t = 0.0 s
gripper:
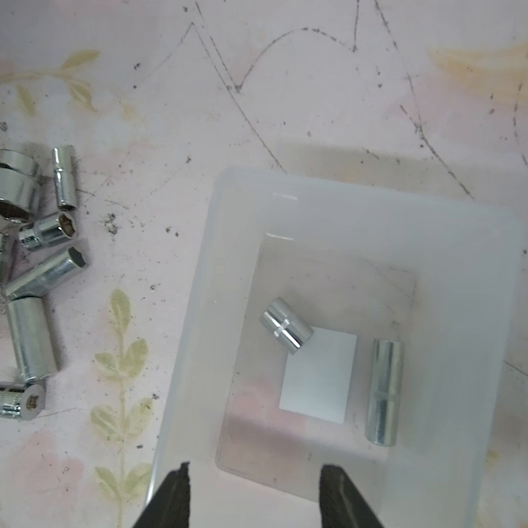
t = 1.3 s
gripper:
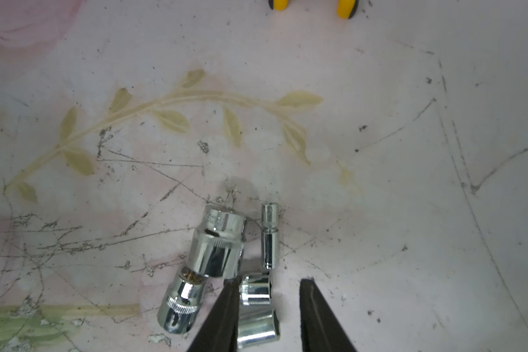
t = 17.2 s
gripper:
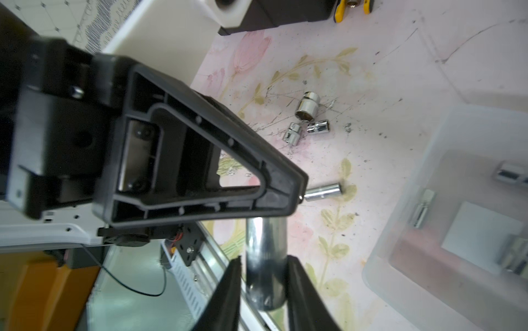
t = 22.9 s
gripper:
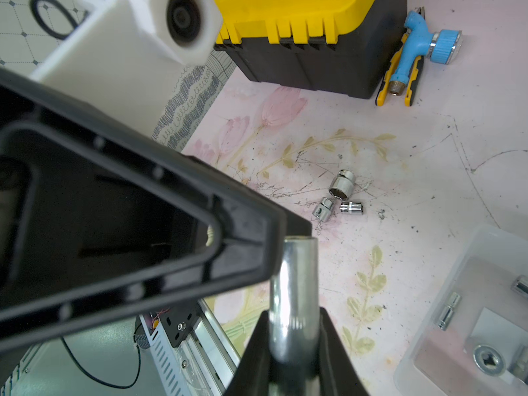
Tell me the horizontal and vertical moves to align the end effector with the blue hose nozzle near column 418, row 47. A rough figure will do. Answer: In the plane at right angles to the fingers, the tool must move to align with the blue hose nozzle near column 418, row 47 by 18 cm right and 12 cm up.
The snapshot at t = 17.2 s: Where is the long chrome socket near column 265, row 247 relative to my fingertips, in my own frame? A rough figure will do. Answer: Seen from the gripper's frame, the fingertips reach the long chrome socket near column 265, row 247 by moving 0 cm right, 2 cm up and 1 cm back.
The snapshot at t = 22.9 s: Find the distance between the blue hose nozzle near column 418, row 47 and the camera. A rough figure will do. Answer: The distance from the camera to the blue hose nozzle near column 418, row 47 comes out to 32 cm.
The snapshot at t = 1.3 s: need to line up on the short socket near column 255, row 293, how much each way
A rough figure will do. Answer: You point straight at the short socket near column 255, row 293 after moving 1 cm left and 3 cm down.
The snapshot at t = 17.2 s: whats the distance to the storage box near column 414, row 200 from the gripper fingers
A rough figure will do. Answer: The storage box near column 414, row 200 sits 19 cm from the gripper's fingertips.
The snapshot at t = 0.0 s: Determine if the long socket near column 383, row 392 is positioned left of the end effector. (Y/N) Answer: N
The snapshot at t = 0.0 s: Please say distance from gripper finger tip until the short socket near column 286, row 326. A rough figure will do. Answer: The gap from the gripper tips to the short socket near column 286, row 326 is around 10 cm.
